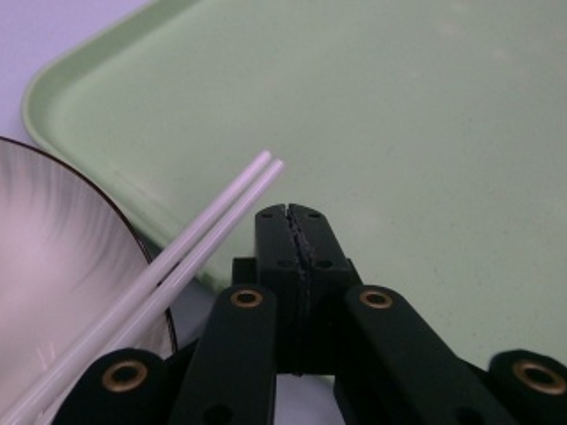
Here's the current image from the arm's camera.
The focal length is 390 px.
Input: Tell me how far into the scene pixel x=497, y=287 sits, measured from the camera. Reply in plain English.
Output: From the viewpoint of this photo, pixel x=497, y=287 is 0.152 meters away.
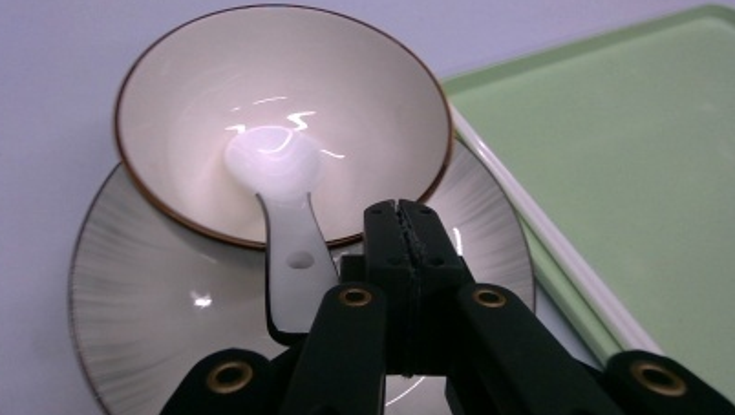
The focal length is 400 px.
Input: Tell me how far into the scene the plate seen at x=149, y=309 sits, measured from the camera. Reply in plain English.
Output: From the viewpoint of this photo, the plate seen at x=149, y=309 is 0.152 meters away.
